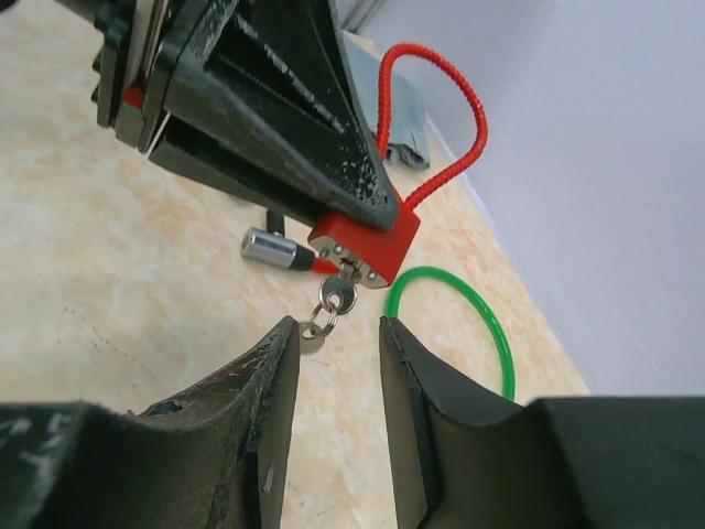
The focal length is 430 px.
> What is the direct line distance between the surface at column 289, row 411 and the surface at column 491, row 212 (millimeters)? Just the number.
620
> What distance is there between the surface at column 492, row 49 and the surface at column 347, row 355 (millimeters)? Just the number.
534
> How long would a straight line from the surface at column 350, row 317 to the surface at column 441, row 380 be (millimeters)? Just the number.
306
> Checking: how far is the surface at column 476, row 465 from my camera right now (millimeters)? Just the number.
51
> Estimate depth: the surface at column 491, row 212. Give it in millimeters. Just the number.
680
